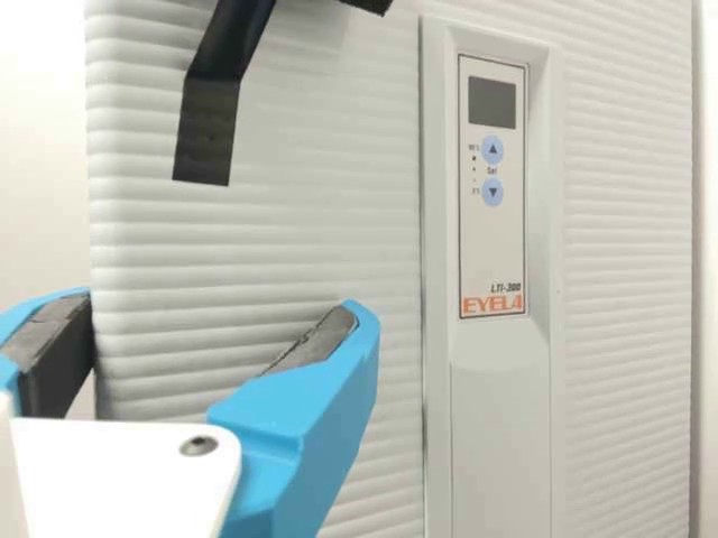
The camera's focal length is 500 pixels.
farthest of the surface at [344, 281] and the surface at [654, 323]: surface at [654, 323]
extra camera distance the surface at [522, 79] compared to the surface at [353, 167] (cm): 5
depth of the surface at [465, 156] (cm): 28
the surface at [509, 128] camera depth (cm): 29
range the surface at [353, 167] to the surface at [344, 281] (cm): 6
depth at the surface at [471, 498] (cm): 28
Euclidean the surface at [522, 79]–the surface at [471, 498] (cm): 24
spatial distance the surface at [654, 323] to the surface at [465, 156] (cm): 20
